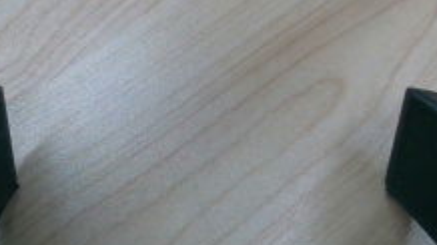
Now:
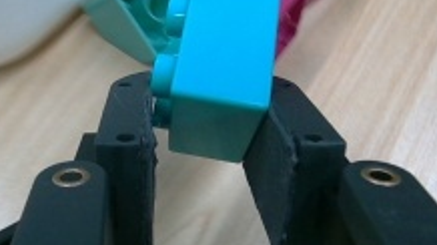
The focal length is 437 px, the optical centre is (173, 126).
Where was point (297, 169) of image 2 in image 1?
on the gripper
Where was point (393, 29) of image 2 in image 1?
out of view
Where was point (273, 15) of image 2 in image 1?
out of view
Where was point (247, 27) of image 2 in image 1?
out of view
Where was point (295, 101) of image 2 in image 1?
on the gripper
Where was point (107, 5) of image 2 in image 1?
out of view
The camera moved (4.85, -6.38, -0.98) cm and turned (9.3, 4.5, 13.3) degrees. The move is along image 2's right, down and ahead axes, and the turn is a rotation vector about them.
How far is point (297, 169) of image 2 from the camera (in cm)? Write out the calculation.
Match in image 1: it moves with the camera, so can't triangulate
Estimated depth ≈ 7.9 cm
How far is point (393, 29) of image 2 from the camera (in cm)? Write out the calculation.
Match in image 1: out of view, so can't triangulate
Estimated depth ≈ 18.4 cm
